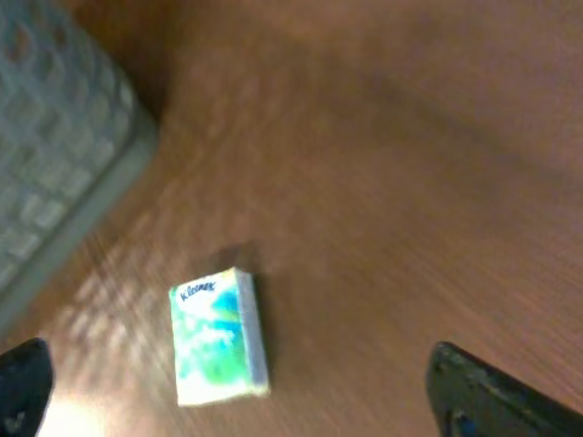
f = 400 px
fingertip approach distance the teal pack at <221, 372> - 9.7cm
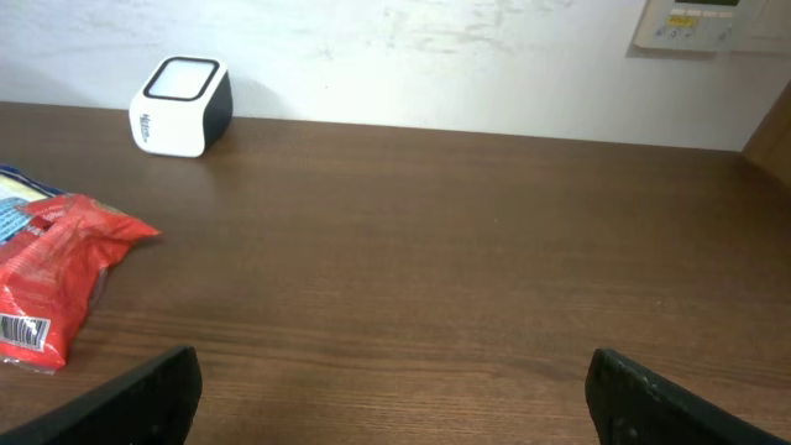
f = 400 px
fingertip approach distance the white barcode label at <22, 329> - 12.5cm
